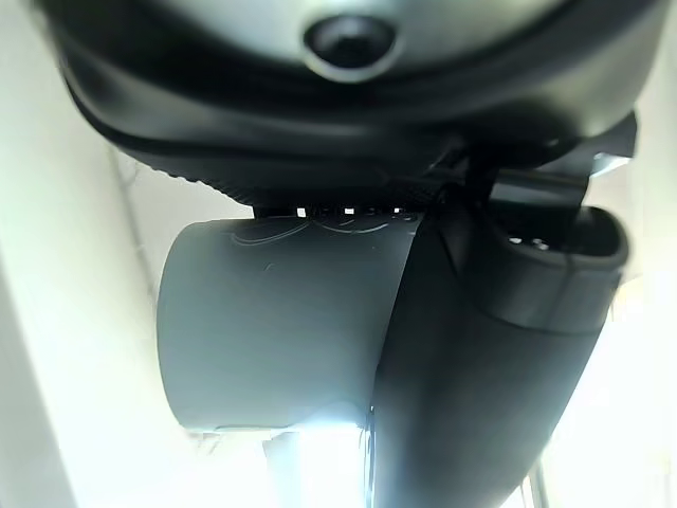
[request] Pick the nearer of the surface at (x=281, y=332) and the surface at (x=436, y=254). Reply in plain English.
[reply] Of the surface at (x=281, y=332) and the surface at (x=436, y=254), the lower depth value goes to the surface at (x=436, y=254).
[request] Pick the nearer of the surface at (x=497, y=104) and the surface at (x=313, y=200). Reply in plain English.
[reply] Of the surface at (x=497, y=104) and the surface at (x=313, y=200), the lower depth value goes to the surface at (x=497, y=104).
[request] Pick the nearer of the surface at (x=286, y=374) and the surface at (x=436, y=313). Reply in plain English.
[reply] Of the surface at (x=286, y=374) and the surface at (x=436, y=313), the lower depth value goes to the surface at (x=436, y=313).
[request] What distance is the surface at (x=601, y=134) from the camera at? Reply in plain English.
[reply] The camera is separated from the surface at (x=601, y=134) by 53 mm.
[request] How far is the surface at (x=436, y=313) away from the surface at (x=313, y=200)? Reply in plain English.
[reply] The estimated distance from the surface at (x=313, y=200) to the surface at (x=436, y=313) is 46 mm.
